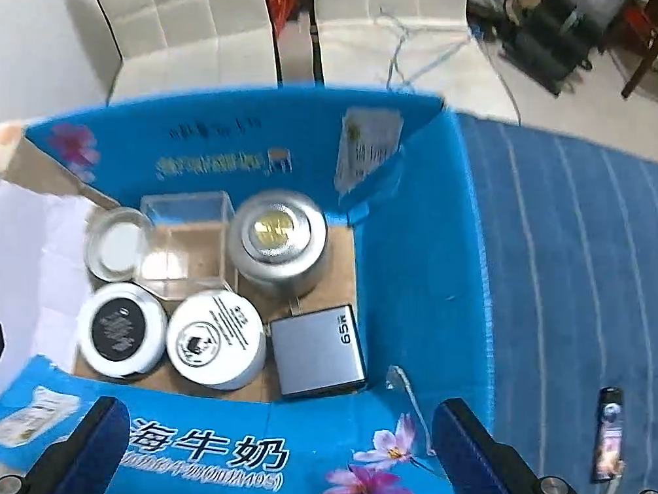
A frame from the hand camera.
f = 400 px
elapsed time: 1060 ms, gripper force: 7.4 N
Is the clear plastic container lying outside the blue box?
No, it is inside the blue box.

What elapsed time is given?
The elapsed time given is 1060 ms.

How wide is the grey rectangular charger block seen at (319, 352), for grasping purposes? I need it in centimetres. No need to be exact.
6

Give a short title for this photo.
Blue carton holding assorted small items

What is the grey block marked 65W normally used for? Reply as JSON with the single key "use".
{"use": "charging electronic devices"}

